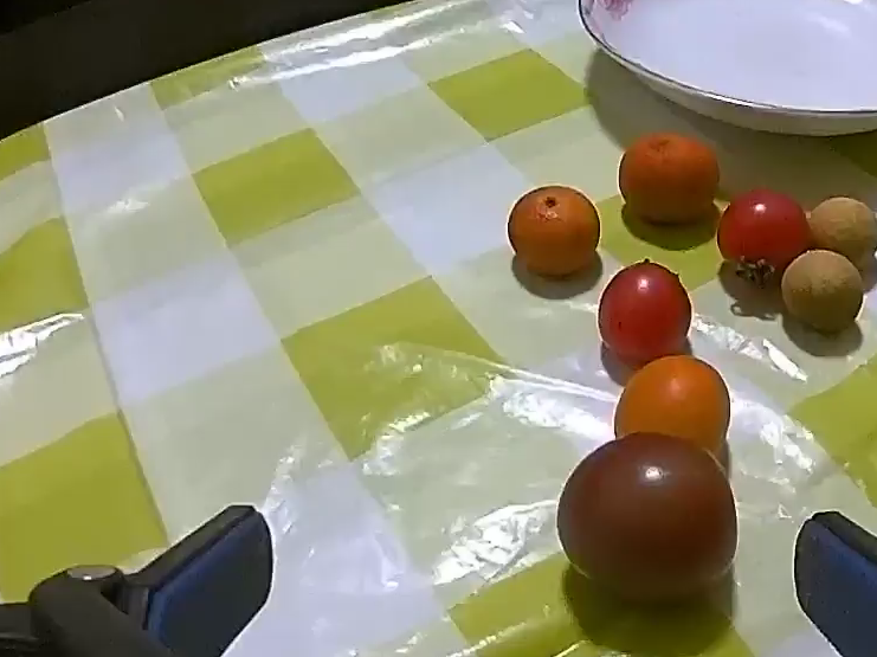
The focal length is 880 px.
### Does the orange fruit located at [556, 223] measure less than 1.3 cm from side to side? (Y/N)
N

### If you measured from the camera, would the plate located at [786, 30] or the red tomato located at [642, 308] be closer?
The red tomato

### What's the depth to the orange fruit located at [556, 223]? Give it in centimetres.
28.3 cm

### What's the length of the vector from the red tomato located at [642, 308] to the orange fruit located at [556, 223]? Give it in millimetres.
46 mm

